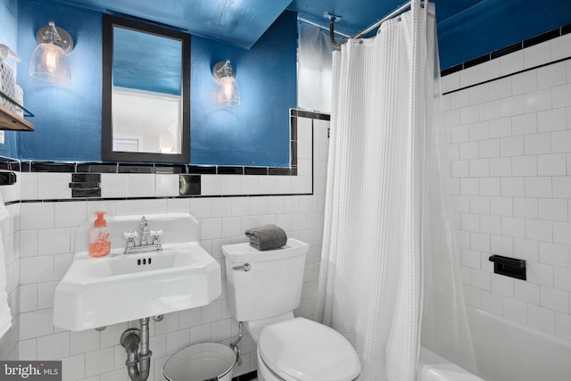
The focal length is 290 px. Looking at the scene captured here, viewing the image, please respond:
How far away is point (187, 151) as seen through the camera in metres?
1.62

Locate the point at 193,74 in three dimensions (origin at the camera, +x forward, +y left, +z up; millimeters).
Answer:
(1652, 528, 663)

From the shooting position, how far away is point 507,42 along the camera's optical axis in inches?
68.9

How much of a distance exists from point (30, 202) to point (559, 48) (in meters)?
2.75

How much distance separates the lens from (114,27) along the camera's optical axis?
1.48 meters

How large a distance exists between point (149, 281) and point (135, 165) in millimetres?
685

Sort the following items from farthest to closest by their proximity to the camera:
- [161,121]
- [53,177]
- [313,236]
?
1. [313,236]
2. [161,121]
3. [53,177]

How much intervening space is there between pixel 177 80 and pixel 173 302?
1.17 metres

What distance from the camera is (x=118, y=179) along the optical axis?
4.78 feet

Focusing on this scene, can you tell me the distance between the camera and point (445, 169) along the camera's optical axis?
4.31ft

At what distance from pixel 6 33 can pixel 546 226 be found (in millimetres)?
2773

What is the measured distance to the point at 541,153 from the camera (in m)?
1.63

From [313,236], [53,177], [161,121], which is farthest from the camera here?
[313,236]

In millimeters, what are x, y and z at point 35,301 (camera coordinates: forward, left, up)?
(1312, 1136, -502)

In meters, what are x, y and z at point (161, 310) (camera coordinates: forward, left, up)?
(1.10, 0.47, -0.45)

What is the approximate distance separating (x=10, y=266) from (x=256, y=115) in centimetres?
139

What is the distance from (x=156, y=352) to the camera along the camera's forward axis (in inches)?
61.3

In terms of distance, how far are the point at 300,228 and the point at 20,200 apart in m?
1.48

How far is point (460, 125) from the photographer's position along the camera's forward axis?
6.62 ft

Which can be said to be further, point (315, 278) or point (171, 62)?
point (315, 278)

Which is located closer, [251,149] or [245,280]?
[245,280]

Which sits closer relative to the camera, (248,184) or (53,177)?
(53,177)

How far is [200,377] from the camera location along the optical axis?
63.9 inches
